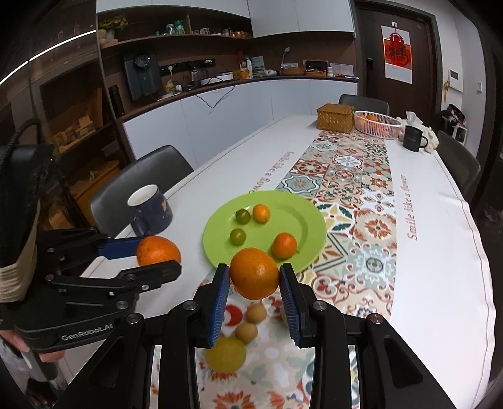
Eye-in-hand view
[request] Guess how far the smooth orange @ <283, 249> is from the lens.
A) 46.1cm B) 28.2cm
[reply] B)
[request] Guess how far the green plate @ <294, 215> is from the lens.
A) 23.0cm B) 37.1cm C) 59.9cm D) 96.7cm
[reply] B)
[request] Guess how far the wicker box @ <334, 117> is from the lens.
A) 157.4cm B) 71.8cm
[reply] B)
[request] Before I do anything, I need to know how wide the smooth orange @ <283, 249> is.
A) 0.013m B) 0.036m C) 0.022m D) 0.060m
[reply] B)
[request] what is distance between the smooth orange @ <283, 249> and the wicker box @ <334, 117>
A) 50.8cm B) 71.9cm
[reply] B)
